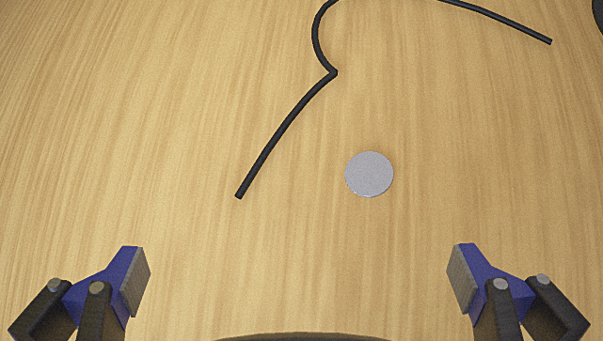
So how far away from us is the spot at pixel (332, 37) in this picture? approx. 222 mm
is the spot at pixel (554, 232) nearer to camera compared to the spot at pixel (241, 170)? yes
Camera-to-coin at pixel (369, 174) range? approx. 181 mm
